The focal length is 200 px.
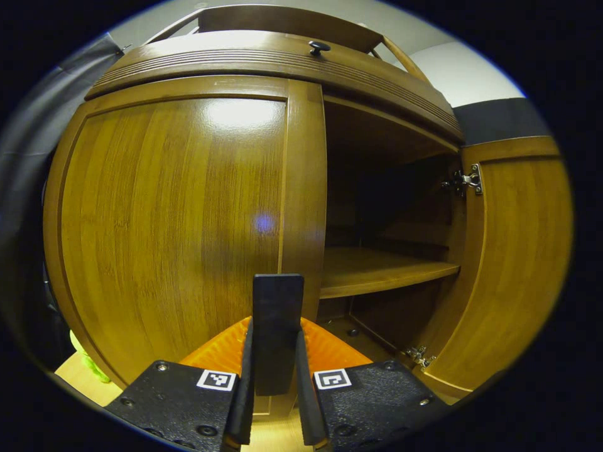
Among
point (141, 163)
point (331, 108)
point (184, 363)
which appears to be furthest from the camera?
point (331, 108)

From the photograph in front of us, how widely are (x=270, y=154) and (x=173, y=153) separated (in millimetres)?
60

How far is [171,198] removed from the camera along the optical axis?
0.318 feet

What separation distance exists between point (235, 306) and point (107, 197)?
0.384ft

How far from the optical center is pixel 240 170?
0.351ft

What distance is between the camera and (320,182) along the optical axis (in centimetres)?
12.0

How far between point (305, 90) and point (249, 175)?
0.09 m

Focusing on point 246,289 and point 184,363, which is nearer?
point 184,363

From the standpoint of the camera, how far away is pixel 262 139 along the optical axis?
0.360 feet

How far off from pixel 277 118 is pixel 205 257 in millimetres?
106

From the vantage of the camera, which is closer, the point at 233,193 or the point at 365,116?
the point at 233,193

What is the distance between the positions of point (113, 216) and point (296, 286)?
0.410 ft

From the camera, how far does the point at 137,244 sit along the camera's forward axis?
0.09 m

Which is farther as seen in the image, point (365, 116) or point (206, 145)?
point (365, 116)

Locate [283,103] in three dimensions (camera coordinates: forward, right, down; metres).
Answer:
(0.112, -0.009, -0.094)

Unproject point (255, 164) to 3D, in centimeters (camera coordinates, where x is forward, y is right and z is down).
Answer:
(10.9, -2.6, -4.1)

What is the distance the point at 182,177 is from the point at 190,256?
52 millimetres

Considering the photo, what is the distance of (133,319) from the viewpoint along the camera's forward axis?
0.287ft

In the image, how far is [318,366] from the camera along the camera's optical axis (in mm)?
78

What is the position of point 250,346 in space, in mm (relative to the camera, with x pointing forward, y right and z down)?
(90, -25, 75)

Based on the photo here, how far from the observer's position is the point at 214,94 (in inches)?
3.90

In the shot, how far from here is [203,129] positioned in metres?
0.10

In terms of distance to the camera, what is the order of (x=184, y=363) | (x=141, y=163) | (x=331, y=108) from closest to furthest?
(x=184, y=363) → (x=141, y=163) → (x=331, y=108)
